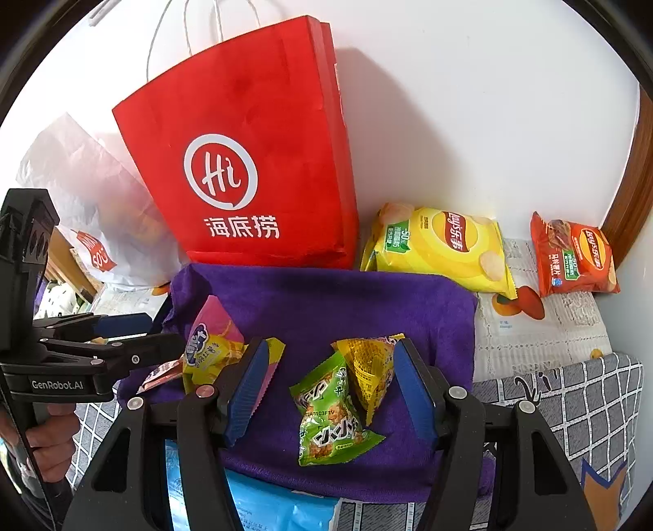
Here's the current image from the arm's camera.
Length of the straight line joining the tall red paper bag located at (253,163) and the purple towel located at (347,298)?
A. 6.3 centimetres
B. 16.4 centimetres
C. 10.2 centimetres

B

closest to cam between the purple towel located at (347,298) and pixel (191,378)?
A. pixel (191,378)
B. the purple towel located at (347,298)

A

Along the optical axis, what's the offset from the green packet located at (331,413) to the tall red paper bag located at (253,163)?
A. 7.2 centimetres
B. 14.7 centimetres
C. 1.7 centimetres
D. 3.5 centimetres

D

Find out if the yellow packet located at (372,364) is farther than 9 centimetres from the camera
A. Yes
B. No

A

What's the range from the camera to pixel (459,181)?
A. 27.6 centimetres
B. 44.6 centimetres

A

Checking: how far is pixel (503,324) from my camera right now?
A. 12.5 centimetres
B. 23.0 centimetres

B

What's the distance to the yellow chips bag located at (441,245) from the camera position?
A. 7.7 centimetres
B. 14.1 centimetres
C. 26.1 centimetres
D. 4.2 centimetres

C

